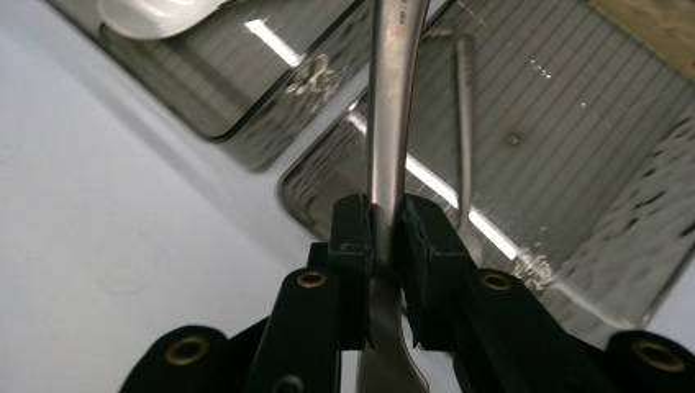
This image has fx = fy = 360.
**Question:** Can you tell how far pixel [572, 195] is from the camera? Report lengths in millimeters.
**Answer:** approx. 227 millimeters

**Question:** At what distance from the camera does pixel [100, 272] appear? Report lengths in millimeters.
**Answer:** approx. 216 millimeters

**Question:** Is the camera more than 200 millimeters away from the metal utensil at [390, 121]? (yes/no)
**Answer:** no

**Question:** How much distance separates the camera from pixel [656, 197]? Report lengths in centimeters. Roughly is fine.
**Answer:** approx. 20 centimeters

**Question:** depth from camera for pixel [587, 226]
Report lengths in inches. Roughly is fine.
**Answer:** approx. 9 inches

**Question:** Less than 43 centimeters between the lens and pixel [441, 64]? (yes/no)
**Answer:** yes

